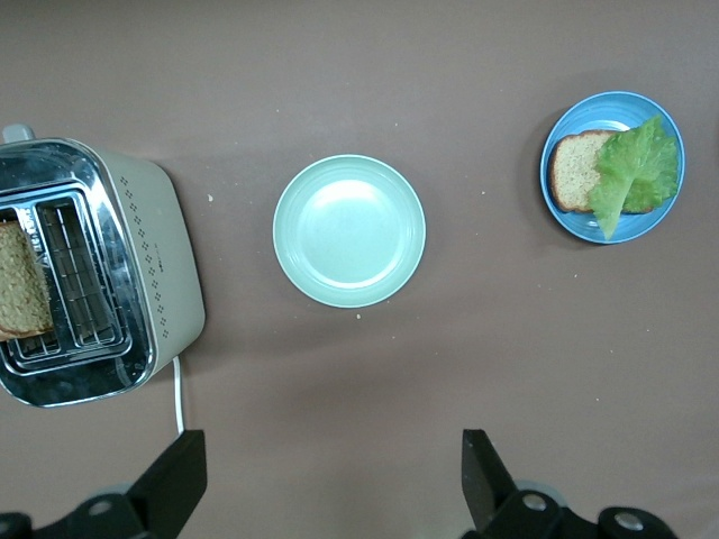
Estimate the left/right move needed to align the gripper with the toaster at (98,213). Left by 23.2cm.
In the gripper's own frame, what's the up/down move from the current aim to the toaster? Up by 9.7cm.
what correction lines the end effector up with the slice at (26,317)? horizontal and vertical Left by 29.9cm; up by 0.3cm.
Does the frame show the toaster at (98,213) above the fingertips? Yes.
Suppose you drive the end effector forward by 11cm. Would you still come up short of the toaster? Yes.
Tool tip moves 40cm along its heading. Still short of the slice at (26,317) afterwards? No.
